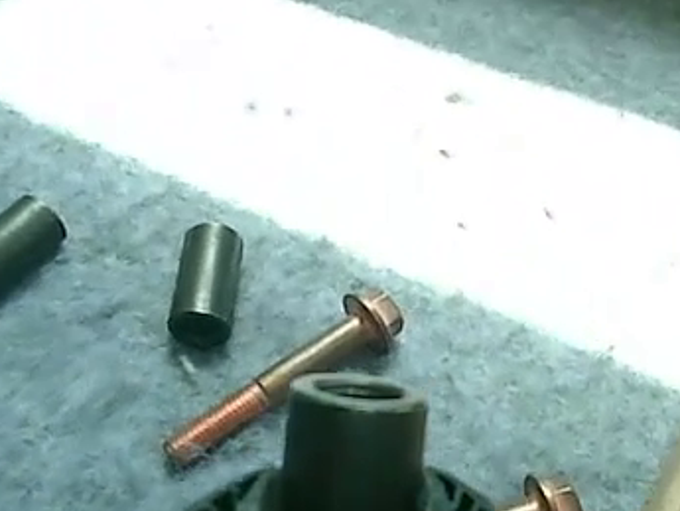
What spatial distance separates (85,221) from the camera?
0.290 m

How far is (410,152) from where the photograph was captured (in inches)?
12.45

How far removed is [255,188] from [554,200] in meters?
0.102

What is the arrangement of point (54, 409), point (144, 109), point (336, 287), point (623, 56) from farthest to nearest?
point (623, 56), point (144, 109), point (336, 287), point (54, 409)

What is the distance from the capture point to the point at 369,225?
0.292m

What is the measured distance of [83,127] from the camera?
1.046ft

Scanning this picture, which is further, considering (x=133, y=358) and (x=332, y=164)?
(x=332, y=164)

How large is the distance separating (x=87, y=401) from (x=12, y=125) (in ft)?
0.389

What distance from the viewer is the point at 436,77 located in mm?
344

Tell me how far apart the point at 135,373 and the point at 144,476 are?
1.28 inches

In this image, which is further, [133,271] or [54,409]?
[133,271]

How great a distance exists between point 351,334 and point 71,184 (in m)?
0.113

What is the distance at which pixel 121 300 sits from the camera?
0.270 metres

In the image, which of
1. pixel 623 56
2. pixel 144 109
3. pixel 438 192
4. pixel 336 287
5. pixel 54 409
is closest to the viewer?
pixel 54 409

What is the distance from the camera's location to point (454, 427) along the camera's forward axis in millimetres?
243

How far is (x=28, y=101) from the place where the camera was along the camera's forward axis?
32.6 centimetres

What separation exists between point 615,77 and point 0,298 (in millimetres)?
237

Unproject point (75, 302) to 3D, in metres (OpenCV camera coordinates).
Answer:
(-0.078, 0.014, 0.268)

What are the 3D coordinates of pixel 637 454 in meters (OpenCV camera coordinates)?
(0.082, 0.055, 0.239)

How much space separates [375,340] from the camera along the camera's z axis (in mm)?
254

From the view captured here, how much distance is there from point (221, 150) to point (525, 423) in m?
0.142

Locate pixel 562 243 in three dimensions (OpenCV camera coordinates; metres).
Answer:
(0.073, -0.004, 0.290)

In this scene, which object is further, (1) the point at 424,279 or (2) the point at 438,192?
(2) the point at 438,192
